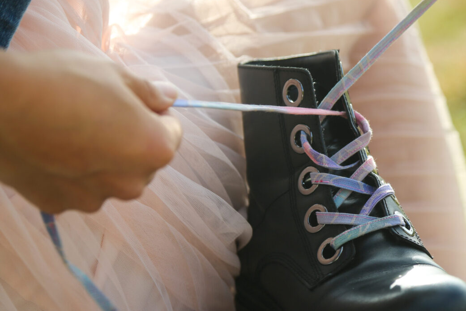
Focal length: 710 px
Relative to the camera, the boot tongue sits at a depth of 42.9 centimeters.
